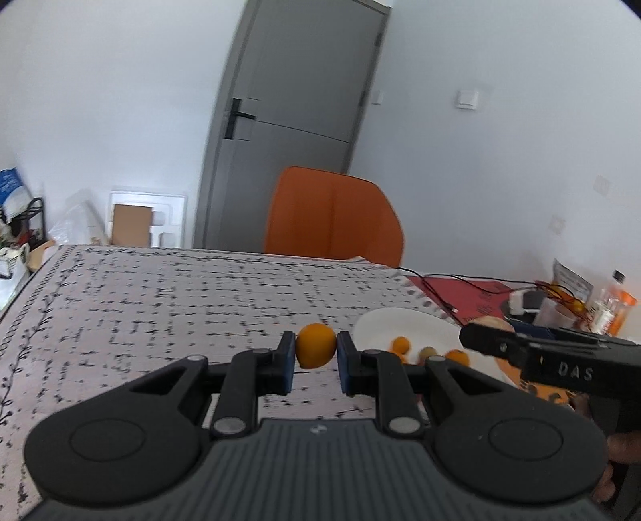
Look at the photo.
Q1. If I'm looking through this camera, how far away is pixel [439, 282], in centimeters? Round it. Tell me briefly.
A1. Pixel [439, 282] lies at roughly 69 centimeters from the camera.

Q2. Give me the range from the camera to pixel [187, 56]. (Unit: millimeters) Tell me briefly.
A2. The distance from the camera to pixel [187, 56] is 1193 millimeters.

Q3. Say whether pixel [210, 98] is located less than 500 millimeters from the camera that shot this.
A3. no

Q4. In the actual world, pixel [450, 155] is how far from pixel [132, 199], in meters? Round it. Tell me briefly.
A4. The real-world distance between pixel [450, 155] and pixel [132, 199] is approximately 1.63 meters.

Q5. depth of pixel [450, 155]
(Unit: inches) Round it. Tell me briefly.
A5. The estimated depth of pixel [450, 155] from the camera is 43 inches.

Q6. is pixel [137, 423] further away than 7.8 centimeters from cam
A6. no

